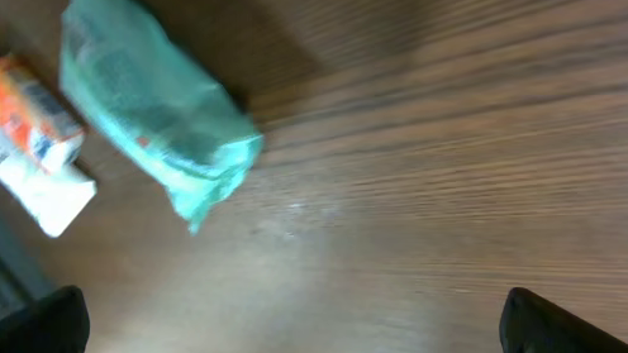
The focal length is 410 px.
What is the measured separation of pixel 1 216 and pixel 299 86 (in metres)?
0.541

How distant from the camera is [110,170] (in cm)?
29.7

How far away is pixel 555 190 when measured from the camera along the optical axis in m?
0.147

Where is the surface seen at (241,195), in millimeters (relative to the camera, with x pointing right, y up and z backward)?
(-42, -11, -235)

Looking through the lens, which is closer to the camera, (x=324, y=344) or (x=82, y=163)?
(x=324, y=344)

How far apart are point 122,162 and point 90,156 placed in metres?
0.039

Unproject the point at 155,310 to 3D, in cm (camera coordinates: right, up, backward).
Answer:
(-16.3, -13.7, -41.5)

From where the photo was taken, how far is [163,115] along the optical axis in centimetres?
17.2

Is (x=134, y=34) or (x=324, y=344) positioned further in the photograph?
(x=324, y=344)

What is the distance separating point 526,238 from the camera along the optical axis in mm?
163

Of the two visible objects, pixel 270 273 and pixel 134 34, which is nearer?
pixel 134 34

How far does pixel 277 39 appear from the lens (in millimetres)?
166

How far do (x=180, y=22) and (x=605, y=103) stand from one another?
16.8 centimetres

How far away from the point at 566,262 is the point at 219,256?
8.11 inches

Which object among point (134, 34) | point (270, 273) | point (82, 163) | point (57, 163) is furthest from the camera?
point (82, 163)

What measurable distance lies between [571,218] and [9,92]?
1.065 feet

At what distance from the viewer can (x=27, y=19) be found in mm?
244

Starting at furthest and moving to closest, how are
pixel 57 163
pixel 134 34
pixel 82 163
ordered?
pixel 82 163
pixel 57 163
pixel 134 34

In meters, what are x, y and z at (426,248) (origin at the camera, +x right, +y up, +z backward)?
(0.050, -0.032, -0.189)

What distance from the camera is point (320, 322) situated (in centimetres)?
26.9

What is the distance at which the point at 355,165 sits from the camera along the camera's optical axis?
0.182m

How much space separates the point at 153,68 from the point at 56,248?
1.338ft

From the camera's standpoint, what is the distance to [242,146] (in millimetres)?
178
